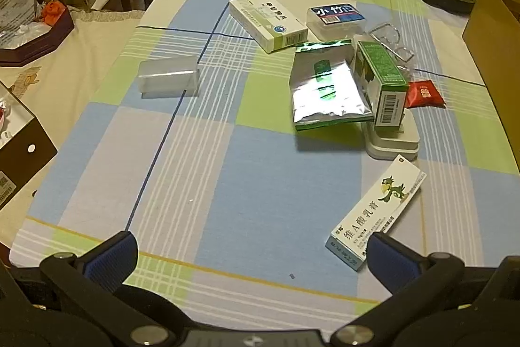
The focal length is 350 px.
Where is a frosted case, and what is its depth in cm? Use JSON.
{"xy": [168, 75], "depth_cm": 41.0}
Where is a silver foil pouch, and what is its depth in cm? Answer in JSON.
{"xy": [326, 92], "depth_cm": 36.4}
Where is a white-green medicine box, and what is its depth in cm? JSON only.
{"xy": [267, 21], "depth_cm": 49.2}
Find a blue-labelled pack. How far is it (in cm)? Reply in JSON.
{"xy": [335, 19], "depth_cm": 49.8}
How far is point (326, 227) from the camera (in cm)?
32.6
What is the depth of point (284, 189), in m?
0.350
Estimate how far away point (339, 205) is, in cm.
34.1
